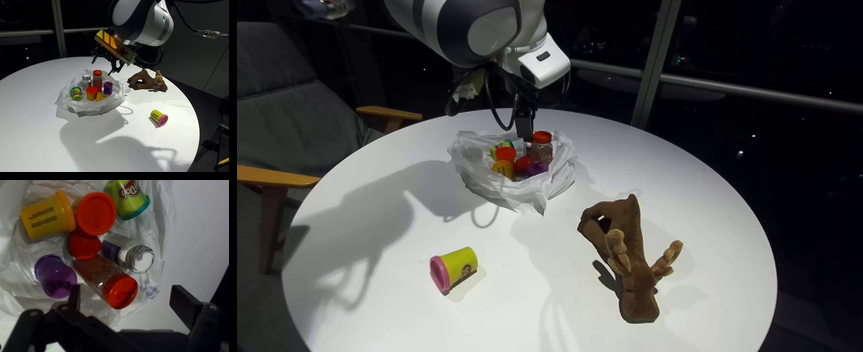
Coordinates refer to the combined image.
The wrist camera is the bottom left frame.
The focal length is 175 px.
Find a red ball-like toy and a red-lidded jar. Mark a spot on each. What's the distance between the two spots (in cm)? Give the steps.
Red ball-like toy: at (84, 247), depth ≈ 23.1 cm
Red-lidded jar: at (121, 291), depth ≈ 20.1 cm
Offset across the image ≈ 7.0 cm
Depth offset = 23.1 − 20.1 = 3.0 cm
Total distance = √(offset across the image² + depth offset²) = √(7.0² + 3.0²) = 7.6 cm
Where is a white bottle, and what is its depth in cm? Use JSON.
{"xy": [117, 249], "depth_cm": 25.0}
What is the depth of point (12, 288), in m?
0.219
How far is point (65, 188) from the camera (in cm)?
22.9
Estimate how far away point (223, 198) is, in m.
0.421
